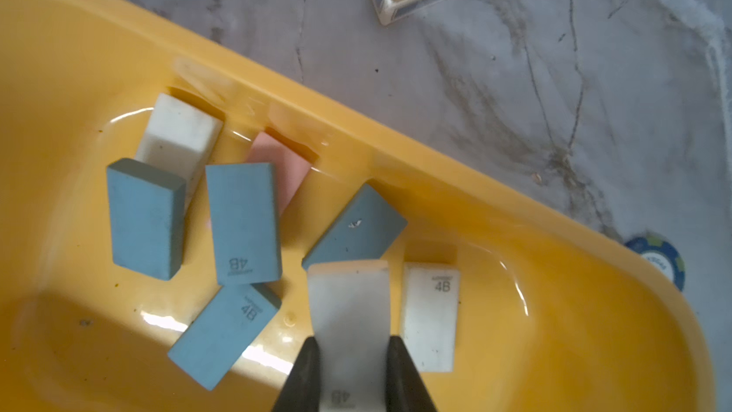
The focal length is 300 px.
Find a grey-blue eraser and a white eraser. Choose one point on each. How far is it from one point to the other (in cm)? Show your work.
Grey-blue eraser: pixel (145, 190), depth ≈ 10.6 cm
White eraser: pixel (346, 285), depth ≈ 8.5 cm
Difference in the image plane ≈ 7.7 cm
Depth difference = 10.6 - 8.5 = 2.1 cm
Distance = √(difference in the image plane² + depth difference²) = √(7.7² + 2.1²) = 8.0 cm
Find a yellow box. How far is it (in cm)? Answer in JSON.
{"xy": [583, 360], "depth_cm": 11.6}
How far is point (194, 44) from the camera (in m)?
0.070
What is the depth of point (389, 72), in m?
0.137
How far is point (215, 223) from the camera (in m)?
0.111
